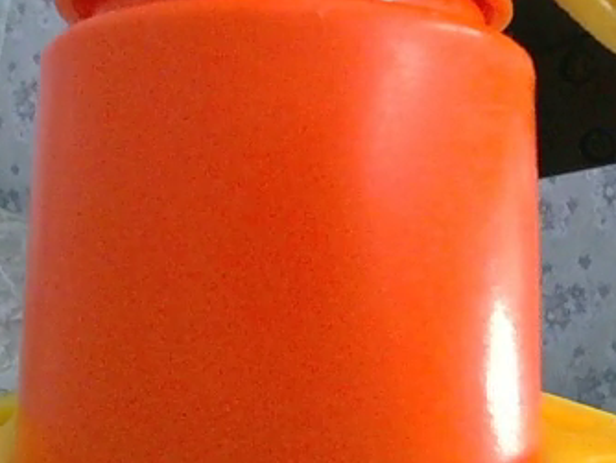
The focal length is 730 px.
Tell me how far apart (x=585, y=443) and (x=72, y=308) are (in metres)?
0.050

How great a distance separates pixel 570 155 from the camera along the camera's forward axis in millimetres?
139

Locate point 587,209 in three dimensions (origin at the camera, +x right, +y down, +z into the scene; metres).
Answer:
(0.249, -0.021, 0.667)

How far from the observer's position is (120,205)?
54 millimetres

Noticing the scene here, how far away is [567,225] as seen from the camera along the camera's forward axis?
2.216 feet

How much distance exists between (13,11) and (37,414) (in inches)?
30.21

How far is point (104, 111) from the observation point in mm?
55

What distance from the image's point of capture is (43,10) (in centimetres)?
71.7

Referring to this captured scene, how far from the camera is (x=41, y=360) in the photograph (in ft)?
0.192

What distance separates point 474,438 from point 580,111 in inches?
3.73

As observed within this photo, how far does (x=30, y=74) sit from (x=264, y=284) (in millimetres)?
769

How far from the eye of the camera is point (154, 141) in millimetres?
53

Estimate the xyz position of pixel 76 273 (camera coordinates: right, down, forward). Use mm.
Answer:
(-18, 3, 56)

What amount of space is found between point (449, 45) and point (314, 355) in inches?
1.00

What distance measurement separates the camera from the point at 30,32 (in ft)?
2.388

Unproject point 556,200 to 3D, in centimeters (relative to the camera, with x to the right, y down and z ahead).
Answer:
(22.3, -3.0, 67.0)

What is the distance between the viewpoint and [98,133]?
0.055m

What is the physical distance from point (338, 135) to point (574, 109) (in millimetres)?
99
